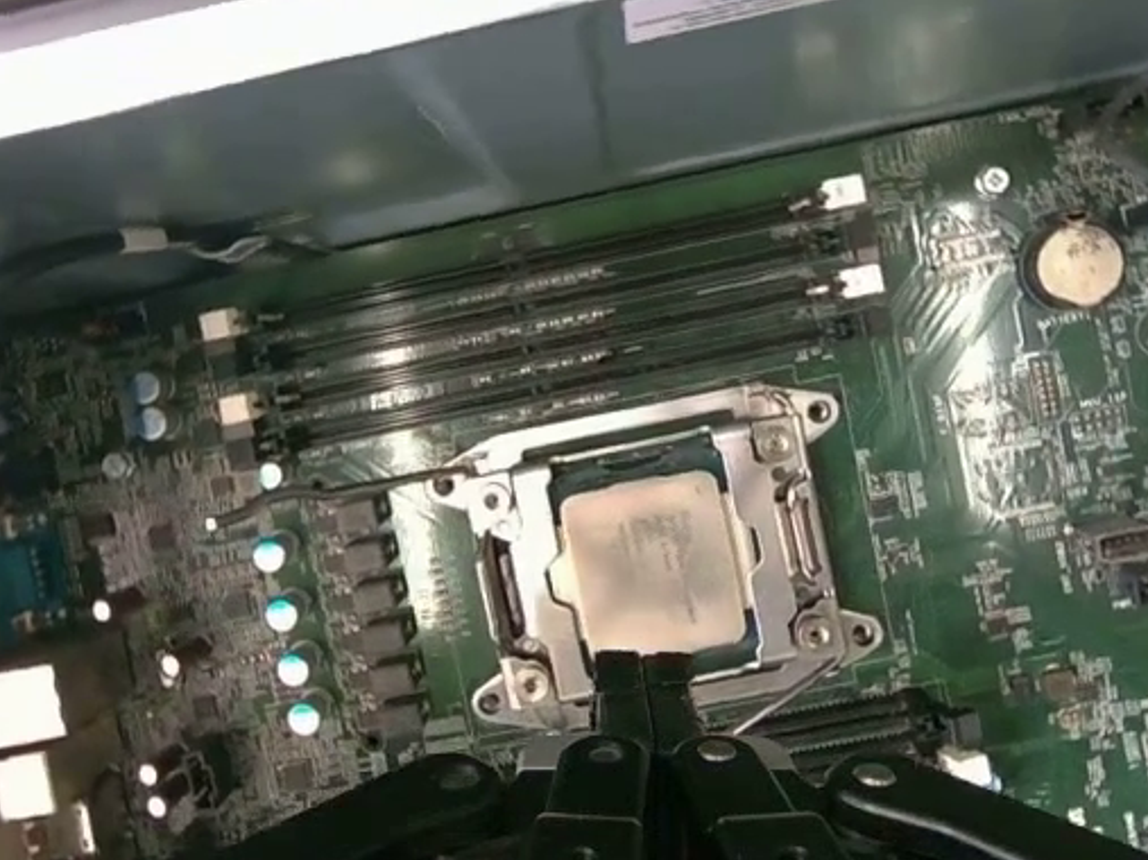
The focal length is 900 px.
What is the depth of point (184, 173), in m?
0.147
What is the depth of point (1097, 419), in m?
0.217
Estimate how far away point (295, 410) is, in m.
0.222
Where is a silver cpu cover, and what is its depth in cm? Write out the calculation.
Pixel: (687, 562)
Edge pixels: (483, 591), (821, 528)
Apparent size = √((821 - 483)² + (591 - 528)²) = 344 px
Actual size ≈ 8.3 cm
Distance from the camera = focal length · actual size / apparent size = 900 · 8.3 / 344 = 21.7 cm
